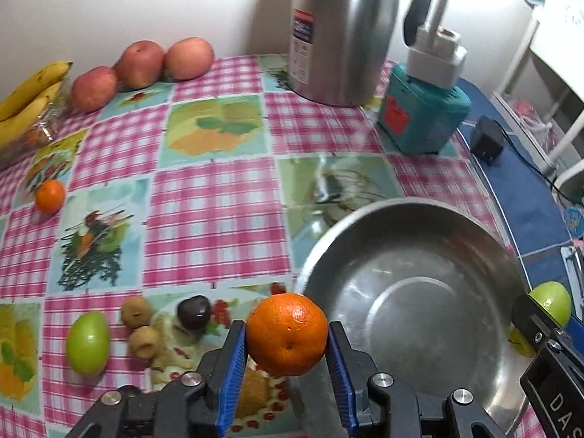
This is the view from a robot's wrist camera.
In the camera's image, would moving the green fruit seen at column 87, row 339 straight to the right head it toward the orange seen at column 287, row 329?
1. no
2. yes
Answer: 2. yes
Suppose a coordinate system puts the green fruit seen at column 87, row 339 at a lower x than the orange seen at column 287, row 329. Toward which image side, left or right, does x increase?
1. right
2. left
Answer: 1. right
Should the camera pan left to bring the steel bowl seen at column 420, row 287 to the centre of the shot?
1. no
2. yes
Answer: 1. no
